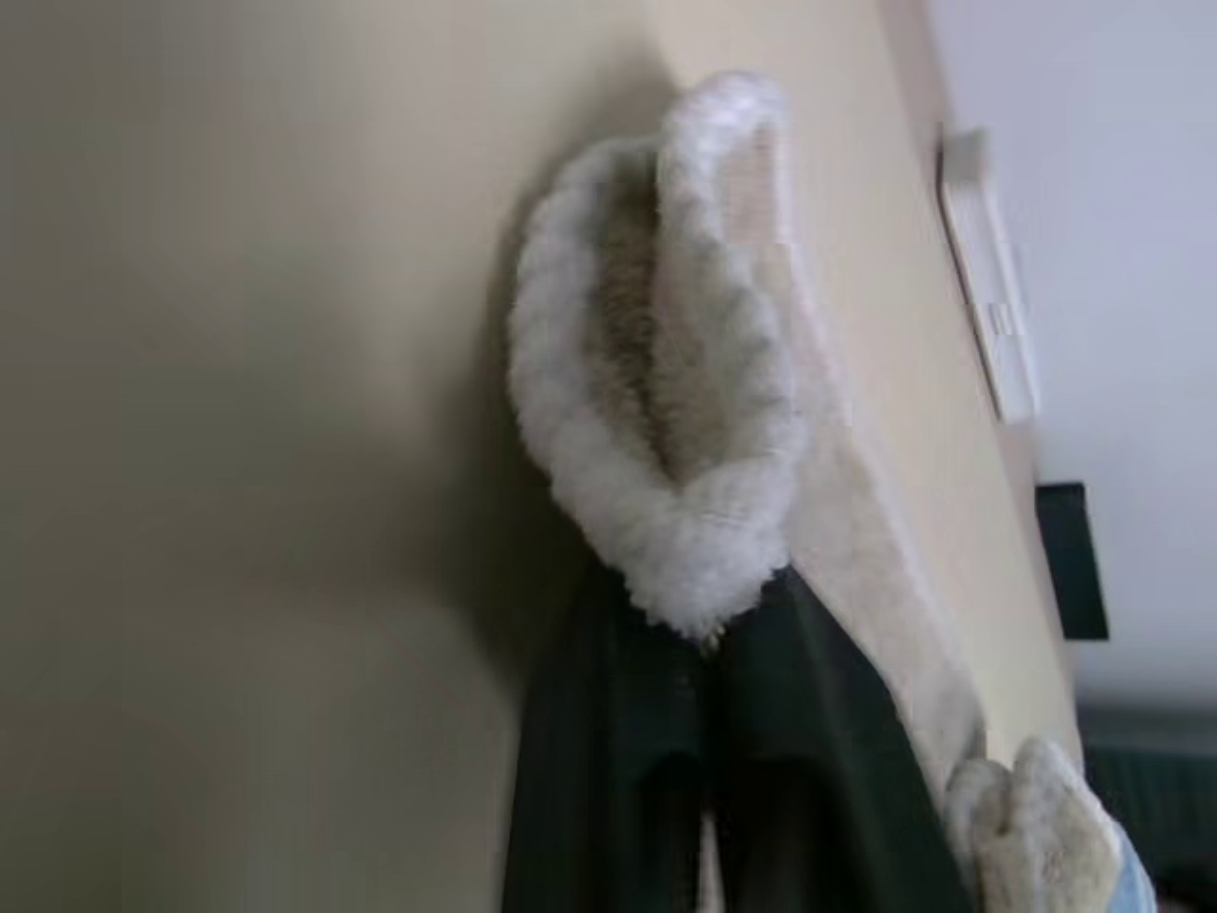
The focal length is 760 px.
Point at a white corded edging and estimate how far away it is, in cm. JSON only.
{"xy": [695, 543], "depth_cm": 6.5}
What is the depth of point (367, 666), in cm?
7.0
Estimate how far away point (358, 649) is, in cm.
7.0
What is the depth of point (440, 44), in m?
0.086
